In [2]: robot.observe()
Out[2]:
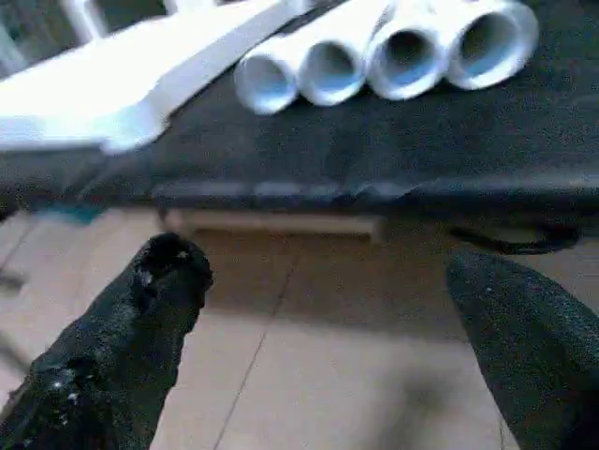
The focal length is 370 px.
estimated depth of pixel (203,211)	303 mm.
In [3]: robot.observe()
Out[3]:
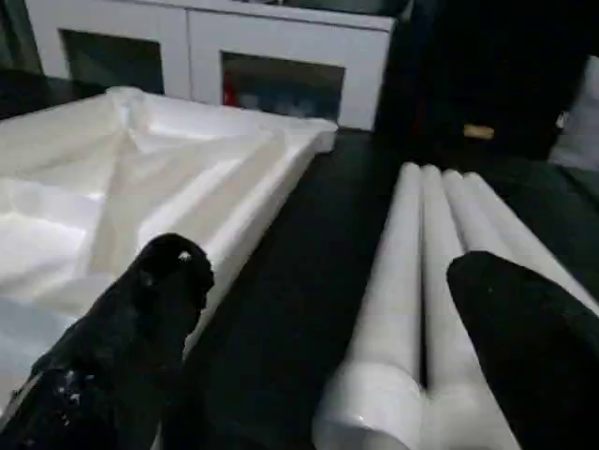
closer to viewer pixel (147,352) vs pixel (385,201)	Pixel (147,352).
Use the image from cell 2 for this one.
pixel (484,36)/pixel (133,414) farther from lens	Pixel (484,36).
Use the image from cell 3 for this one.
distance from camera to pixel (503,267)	84 mm.
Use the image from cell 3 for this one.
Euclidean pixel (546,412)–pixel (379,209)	415 mm.
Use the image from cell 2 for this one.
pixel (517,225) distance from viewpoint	239 mm.
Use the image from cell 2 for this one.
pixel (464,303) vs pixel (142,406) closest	Pixel (142,406).
